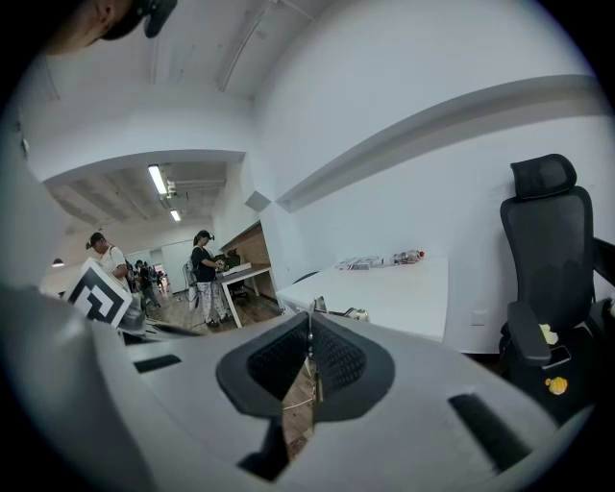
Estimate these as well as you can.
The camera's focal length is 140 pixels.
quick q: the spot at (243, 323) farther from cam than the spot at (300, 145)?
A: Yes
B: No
A
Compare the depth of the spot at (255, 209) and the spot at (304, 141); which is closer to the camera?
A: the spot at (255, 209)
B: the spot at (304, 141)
B
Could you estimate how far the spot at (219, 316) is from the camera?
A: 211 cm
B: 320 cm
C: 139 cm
A
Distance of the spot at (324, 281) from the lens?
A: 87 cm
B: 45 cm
A
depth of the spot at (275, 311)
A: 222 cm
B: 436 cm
A
